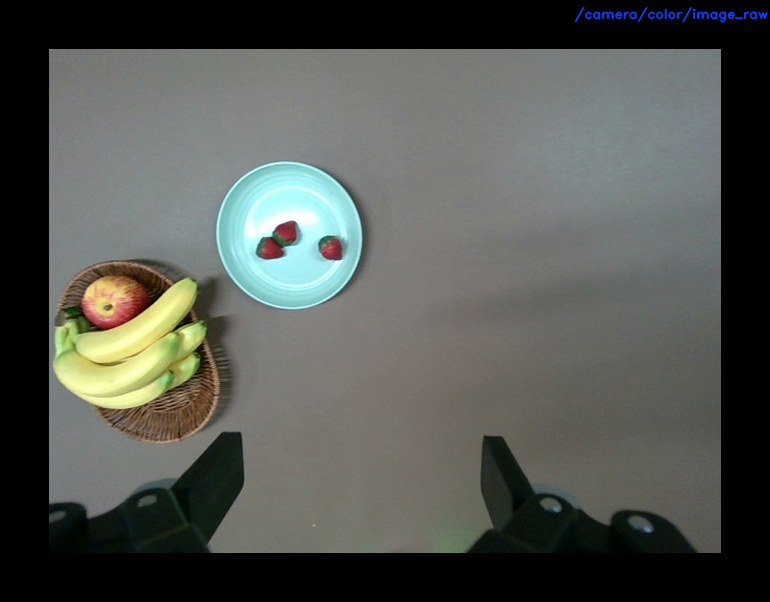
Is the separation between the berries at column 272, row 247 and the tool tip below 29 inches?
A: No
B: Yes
B
